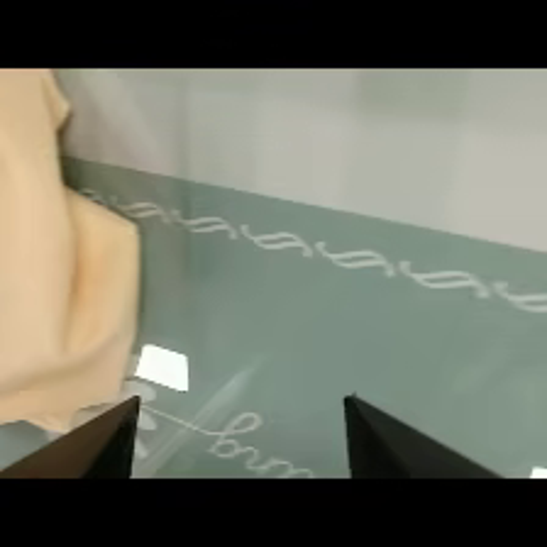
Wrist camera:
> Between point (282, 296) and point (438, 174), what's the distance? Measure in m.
They're about 0.083 m apart.
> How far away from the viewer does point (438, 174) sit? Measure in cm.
Point (438, 174) sits about 20.4 cm away.
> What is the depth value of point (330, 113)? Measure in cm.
The depth is 21.5 cm.
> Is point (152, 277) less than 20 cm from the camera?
no
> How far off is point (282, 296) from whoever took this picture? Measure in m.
Roughly 0.251 m.
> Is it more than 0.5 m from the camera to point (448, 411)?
no
